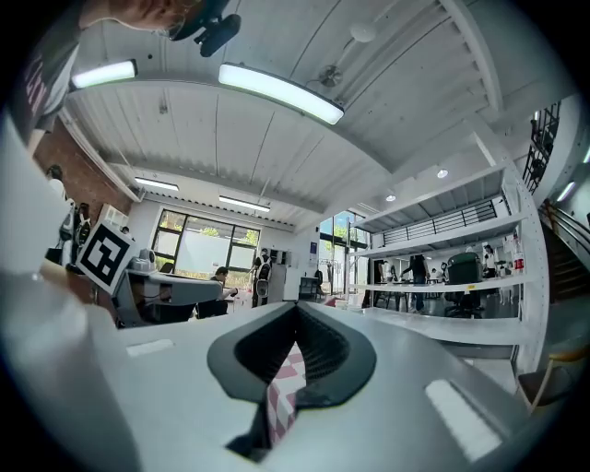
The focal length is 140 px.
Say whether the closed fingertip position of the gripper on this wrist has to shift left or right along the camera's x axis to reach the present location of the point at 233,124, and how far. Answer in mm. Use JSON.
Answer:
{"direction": "left", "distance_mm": 836}

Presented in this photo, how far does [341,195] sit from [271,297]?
3363 mm

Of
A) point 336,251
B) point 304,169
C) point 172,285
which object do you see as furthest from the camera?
point 336,251

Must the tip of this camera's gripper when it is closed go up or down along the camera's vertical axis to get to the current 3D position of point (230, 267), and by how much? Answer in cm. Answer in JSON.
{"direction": "down", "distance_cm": 104.7}

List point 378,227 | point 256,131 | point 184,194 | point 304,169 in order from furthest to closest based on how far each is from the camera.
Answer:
point 184,194 → point 304,169 → point 378,227 → point 256,131

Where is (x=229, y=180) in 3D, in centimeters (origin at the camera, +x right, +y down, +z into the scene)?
(-141.4, -112.7, 262.8)

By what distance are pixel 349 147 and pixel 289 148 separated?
34.22 inches

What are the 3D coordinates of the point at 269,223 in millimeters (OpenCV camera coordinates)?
(-942, -367, 4736)

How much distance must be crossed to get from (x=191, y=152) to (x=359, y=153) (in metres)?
2.707

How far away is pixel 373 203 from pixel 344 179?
537.5cm

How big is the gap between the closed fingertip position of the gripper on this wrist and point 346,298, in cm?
186.2

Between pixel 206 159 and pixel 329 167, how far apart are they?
221.7 cm

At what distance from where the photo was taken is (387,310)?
5.323ft

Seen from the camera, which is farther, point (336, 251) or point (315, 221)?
point (336, 251)

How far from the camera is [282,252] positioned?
169.04 inches

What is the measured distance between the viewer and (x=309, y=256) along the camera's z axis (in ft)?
17.248

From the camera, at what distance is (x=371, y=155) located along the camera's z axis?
165.5 centimetres

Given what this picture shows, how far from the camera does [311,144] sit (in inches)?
70.01

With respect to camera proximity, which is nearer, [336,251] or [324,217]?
[324,217]

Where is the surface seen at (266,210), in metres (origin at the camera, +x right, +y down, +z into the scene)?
(-0.690, -0.541, 3.128)

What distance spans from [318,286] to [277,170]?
4.139 m

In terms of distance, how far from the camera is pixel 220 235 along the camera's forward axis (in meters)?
4.263

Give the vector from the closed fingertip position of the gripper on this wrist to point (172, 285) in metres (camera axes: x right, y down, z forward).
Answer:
(-0.129, 0.003, 0.010)

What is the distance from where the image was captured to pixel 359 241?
6.771 metres

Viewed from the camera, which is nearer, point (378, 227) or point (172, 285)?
point (172, 285)

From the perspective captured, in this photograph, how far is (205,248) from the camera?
13.033ft

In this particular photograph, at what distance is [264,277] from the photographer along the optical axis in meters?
3.265
